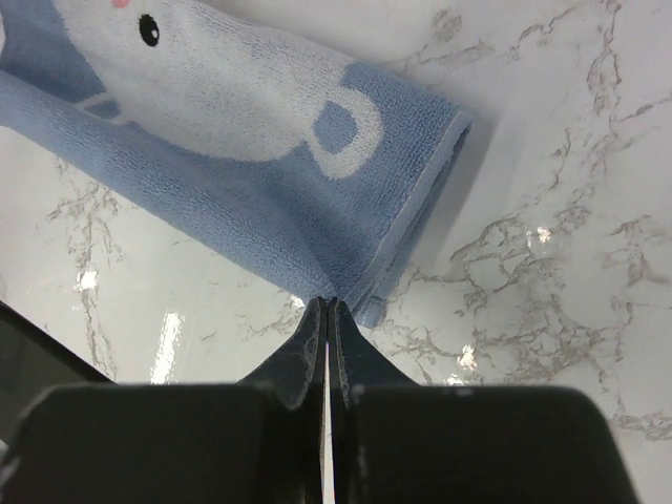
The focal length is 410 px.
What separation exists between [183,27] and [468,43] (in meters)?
0.130

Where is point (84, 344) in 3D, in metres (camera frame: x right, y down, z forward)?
(-0.185, 0.068, 0.302)

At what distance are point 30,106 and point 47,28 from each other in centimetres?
4.7

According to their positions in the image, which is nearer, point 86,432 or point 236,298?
point 86,432

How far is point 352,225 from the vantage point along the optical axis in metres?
0.183

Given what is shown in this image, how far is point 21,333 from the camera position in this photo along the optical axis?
0.325m

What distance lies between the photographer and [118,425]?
0.107 feet

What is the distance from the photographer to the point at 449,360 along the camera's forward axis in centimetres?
20.1

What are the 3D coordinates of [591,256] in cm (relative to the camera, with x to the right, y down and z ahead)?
(10.8, 0.2, 17.0)

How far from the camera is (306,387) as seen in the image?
7.4 centimetres

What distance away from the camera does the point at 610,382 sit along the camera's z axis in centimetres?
17.6

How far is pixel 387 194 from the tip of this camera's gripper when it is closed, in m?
0.059

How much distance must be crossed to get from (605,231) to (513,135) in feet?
0.177

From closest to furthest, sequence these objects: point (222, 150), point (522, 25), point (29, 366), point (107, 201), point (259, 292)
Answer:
point (522, 25)
point (222, 150)
point (259, 292)
point (107, 201)
point (29, 366)

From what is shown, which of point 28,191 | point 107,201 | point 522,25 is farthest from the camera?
point 28,191

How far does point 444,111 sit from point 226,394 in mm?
153

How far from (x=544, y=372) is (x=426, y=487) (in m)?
0.183

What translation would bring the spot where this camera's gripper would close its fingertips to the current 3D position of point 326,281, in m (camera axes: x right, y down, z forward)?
(-0.001, -0.009, 0.020)

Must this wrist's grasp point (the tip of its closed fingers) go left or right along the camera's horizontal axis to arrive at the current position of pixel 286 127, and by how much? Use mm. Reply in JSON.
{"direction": "left", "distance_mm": 21}

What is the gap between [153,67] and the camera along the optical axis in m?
0.206

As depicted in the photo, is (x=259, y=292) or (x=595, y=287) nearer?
(x=595, y=287)

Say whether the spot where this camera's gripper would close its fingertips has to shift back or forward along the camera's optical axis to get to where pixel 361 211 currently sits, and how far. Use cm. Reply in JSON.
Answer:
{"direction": "forward", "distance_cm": 3.3}

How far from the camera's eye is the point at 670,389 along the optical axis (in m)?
0.168

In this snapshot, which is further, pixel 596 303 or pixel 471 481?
pixel 596 303

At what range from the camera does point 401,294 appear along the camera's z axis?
0.668 feet

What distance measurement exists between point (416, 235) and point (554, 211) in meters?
0.060

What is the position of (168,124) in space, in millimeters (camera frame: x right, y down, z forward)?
(-86, -67, 212)
